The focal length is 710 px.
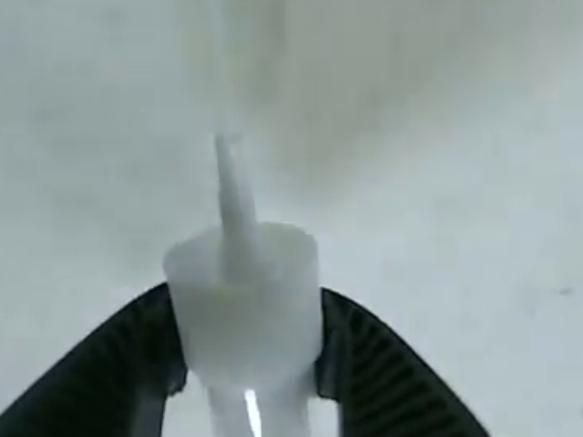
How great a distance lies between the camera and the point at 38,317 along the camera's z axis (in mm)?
187

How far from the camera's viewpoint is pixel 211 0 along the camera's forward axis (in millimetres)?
145

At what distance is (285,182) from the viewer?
0.159 metres

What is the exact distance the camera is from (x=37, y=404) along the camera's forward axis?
100 mm

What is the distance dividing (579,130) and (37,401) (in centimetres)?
11.4

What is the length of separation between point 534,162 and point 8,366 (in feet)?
0.486

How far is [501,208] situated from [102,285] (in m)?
0.098

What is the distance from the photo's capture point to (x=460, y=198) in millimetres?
156

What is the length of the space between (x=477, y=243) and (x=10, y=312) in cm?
12.1

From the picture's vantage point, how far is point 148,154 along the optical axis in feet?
0.530

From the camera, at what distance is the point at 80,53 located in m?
0.154

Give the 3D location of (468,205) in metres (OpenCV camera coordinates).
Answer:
(0.038, -0.003, 0.156)

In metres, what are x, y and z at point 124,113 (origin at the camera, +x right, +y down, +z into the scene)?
(-0.037, -0.023, 0.158)

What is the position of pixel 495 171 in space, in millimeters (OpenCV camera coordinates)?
(43, -10, 152)

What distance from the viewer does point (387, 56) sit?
145 mm

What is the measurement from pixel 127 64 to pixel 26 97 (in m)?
0.026

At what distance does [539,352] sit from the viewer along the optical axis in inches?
6.73

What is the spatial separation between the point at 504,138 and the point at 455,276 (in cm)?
3.4
